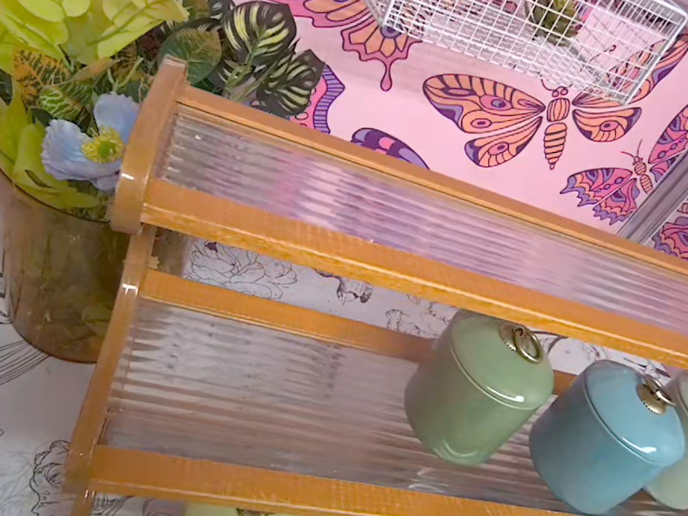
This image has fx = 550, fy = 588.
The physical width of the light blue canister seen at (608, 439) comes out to 3.9 inches.
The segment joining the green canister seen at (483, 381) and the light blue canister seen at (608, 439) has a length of 3.8 inches.
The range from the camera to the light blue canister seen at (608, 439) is 13.7 inches.
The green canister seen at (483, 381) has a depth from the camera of 12.9 inches.
